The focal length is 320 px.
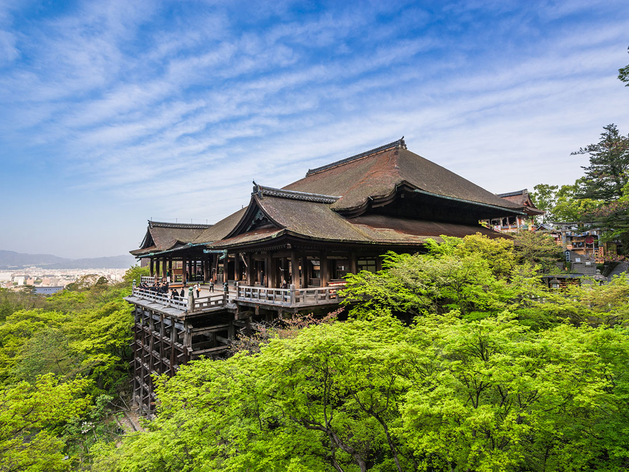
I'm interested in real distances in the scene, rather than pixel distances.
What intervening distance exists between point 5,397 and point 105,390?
18542 millimetres

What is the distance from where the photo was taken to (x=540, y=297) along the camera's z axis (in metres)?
13.5

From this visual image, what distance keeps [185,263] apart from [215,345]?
17.1 m

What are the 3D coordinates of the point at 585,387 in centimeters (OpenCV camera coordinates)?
(490, 275, 587)

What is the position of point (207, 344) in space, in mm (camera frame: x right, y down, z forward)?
(-6093, 6132, 17689)

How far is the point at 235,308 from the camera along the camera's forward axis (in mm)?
15386

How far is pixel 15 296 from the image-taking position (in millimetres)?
45304

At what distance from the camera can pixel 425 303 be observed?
476 inches

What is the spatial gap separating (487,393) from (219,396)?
601 cm

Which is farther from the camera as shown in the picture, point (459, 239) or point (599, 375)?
point (459, 239)

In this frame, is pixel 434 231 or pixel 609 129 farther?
pixel 609 129

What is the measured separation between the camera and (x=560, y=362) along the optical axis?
6.73 m

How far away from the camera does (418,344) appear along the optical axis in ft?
25.0

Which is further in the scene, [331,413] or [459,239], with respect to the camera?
[459,239]

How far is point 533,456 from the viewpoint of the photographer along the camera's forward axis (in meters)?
6.56

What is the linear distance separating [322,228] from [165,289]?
518 inches

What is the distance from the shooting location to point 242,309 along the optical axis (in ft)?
51.0

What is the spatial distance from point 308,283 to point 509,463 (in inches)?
458

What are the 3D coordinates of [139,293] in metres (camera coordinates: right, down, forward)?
(-13.38, 4.38, 23.79)

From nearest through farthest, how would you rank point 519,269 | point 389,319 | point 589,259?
point 389,319 < point 519,269 < point 589,259

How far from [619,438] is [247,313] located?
1292 centimetres

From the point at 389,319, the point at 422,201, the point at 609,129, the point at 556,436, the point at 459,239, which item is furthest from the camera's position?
the point at 609,129

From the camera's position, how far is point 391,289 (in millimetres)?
13403
